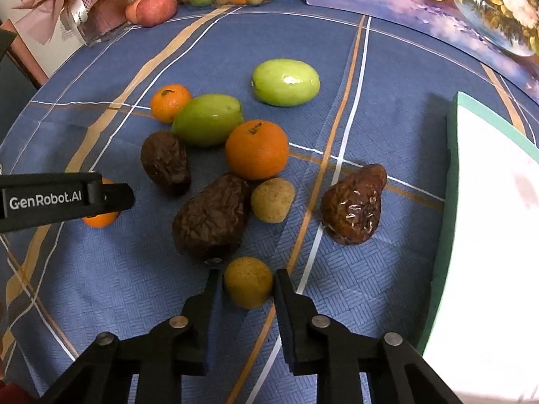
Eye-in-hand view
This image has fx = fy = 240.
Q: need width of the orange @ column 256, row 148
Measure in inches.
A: 1.4
